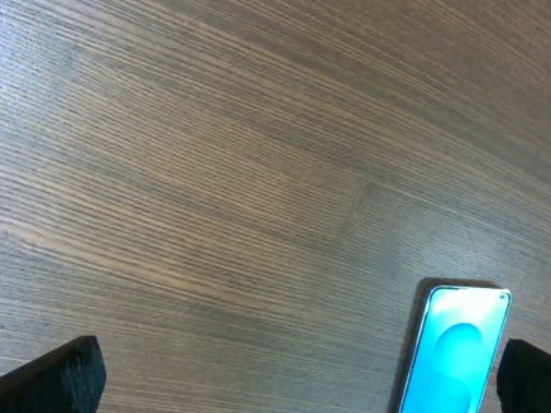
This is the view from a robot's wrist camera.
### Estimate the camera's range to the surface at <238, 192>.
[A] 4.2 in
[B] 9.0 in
[B]

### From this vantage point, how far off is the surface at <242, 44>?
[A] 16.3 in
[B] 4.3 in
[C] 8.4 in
[C]

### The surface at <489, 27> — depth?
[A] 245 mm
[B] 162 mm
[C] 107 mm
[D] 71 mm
[A]

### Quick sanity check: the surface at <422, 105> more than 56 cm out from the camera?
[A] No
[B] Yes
[A]

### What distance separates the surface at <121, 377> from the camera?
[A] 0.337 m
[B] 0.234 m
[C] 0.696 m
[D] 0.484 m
[B]

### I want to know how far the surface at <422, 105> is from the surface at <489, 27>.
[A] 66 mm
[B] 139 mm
[A]

